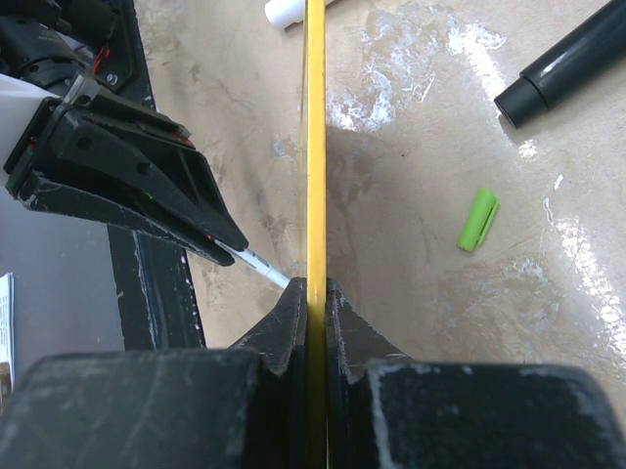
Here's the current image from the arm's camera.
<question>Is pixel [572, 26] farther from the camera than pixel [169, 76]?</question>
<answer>No</answer>
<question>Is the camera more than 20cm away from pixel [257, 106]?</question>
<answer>Yes</answer>
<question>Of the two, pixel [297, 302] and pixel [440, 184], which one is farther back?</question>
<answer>Pixel [440, 184]</answer>
